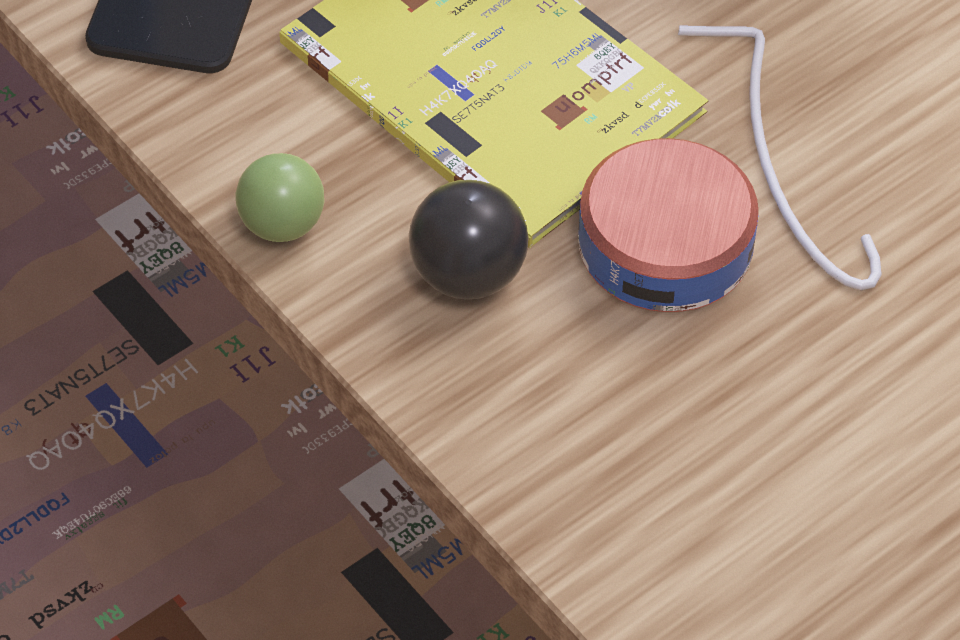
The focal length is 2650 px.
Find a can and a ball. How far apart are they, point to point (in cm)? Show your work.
Can: at (667, 224), depth ~ 125.0 cm
Ball: at (279, 197), depth ~ 125.4 cm
Offset across the image ~ 18.4 cm
Depth offset = 125.4 - 125.0 = 0.4 cm
Straight-line distance = sqrt(offset across the image**2 + depth offset**2) = sqrt(18.4**2 + 0.4**2) = 18.4 cm
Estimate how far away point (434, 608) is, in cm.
200.6
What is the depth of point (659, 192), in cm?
126.2
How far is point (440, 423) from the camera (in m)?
1.226
